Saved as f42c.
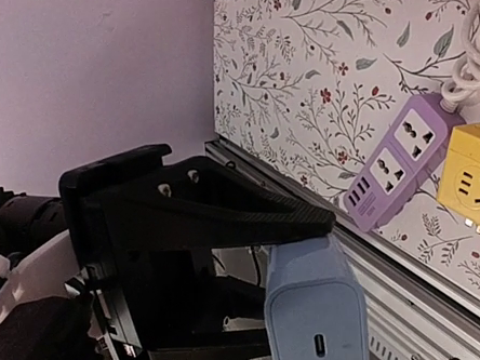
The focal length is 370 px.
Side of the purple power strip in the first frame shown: right.
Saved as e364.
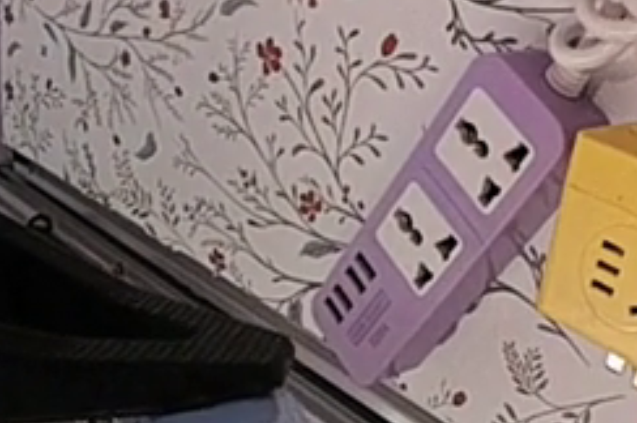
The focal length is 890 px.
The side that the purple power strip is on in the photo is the right.
